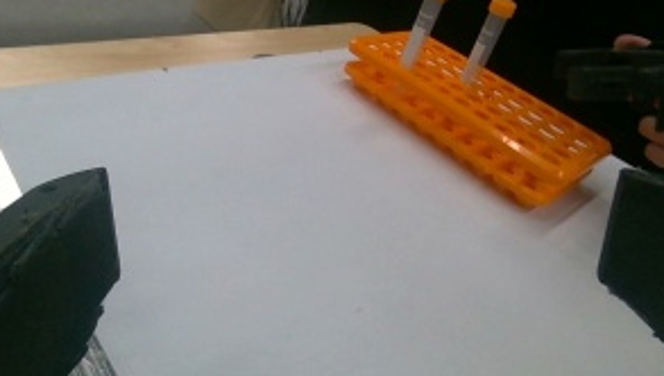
farther target (the point at 581,168, the point at 465,356)	the point at 581,168
the point at 653,193 or the point at 69,114 farther away	the point at 69,114
depth separation the point at 205,345 to the point at 474,257	0.119 metres
